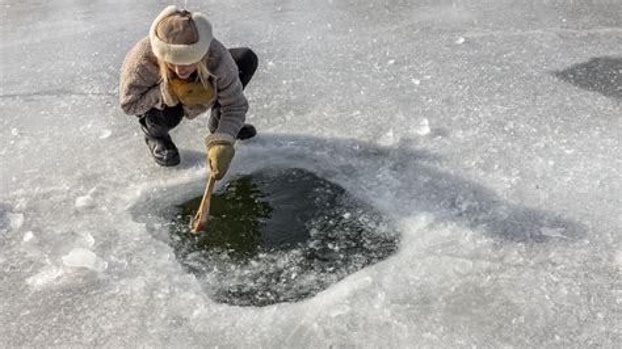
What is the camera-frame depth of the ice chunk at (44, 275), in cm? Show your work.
Edge pixels: (30, 286), (61, 268)
True size across the view ≈ 11.9 cm
Size in pixels = √((61 - 30)² + (286 - 268)²) = 36 px
Focal length ≈ 630 px
Distance = focal length × true size / size in pixels = 630 × 11.9 / 36 = 208.2 cm
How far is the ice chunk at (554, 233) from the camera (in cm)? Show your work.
Edge pixels: (541, 233), (566, 235)
True size across the view ≈ 8.8 cm
Size in pixels = √((566 - 541)² + (235 - 233)²) = 25 px
Distance = focal length × true size / size in pixels = 630 × 8.8 / 25 = 221.8 cm
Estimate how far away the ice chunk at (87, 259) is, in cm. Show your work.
Edge pixels: (61, 257), (108, 264)
True size across the view ≈ 15.5 cm
Size in pixels = √((108 - 61)² + (264 - 257)²) = 48 px
Distance = focal length × true size / size in pixels = 630 × 15.5 / 48 = 203.4 cm
